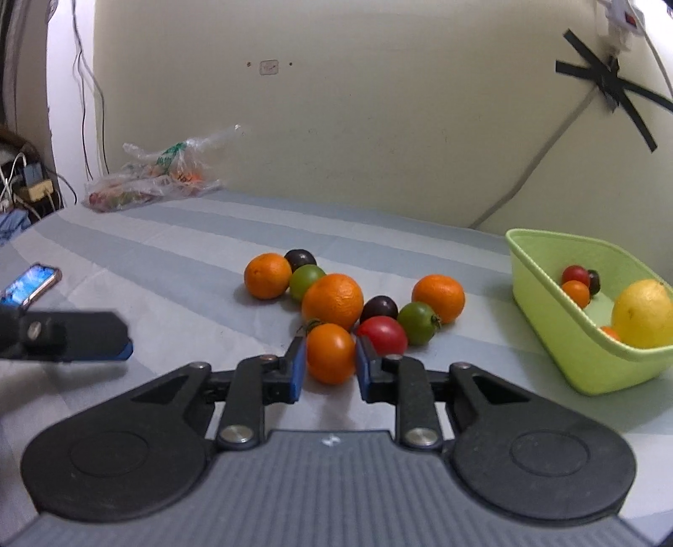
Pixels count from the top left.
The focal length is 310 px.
Range to the point at column 165, row 211? Answer: 17.4 inches.
So how far away from us is the point at column 285, row 334 in this picture? Answer: 8.2 inches.
which one closer to camera, the point at column 112, row 408 or the point at column 477, row 509? Answer: The point at column 477, row 509.
Which lies at a shorter distance from the camera: the point at column 594, row 248 or the point at column 252, row 486? Answer: The point at column 252, row 486.
So how far away from us is the point at column 385, row 426 in this picture? Answer: 5.8 inches.
